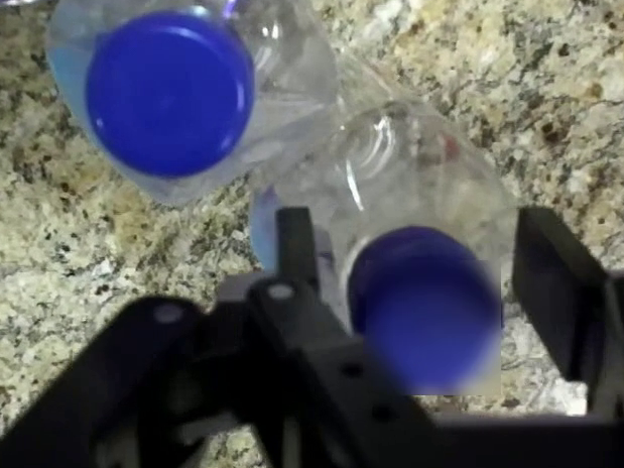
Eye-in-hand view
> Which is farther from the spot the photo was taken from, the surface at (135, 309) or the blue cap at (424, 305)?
blue cap at (424, 305)
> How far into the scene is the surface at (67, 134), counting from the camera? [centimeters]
30.8
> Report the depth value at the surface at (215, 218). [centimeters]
32.4
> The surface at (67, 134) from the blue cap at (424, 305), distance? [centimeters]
20.9
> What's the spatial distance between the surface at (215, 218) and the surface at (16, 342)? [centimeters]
10.9
